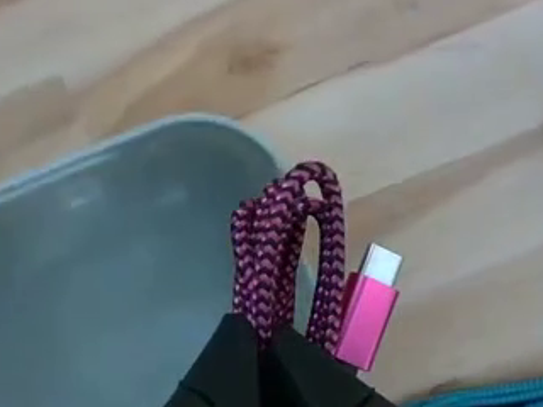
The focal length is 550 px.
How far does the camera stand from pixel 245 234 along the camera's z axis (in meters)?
0.11

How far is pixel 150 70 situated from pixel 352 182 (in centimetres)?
8.8

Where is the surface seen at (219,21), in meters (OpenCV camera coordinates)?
(-0.019, -0.065, 0.203)

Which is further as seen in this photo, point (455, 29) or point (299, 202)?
point (455, 29)

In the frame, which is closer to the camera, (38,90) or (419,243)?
(38,90)

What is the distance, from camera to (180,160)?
21.0 centimetres

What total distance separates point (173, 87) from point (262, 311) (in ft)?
0.42

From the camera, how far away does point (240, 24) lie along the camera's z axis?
0.669ft

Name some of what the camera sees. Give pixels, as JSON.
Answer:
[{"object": "coiled pink USB cable", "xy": [284, 262]}]

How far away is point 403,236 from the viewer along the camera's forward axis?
0.739ft

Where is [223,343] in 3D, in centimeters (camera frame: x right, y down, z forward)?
(-0.8, 2.3, 9.0)

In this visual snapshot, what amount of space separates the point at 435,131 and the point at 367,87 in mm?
31

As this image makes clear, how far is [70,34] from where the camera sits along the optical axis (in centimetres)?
19.9

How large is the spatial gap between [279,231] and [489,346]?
168 mm

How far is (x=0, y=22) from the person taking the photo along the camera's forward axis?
0.643 ft

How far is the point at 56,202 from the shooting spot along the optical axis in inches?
8.06

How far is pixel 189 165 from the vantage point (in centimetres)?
21.0
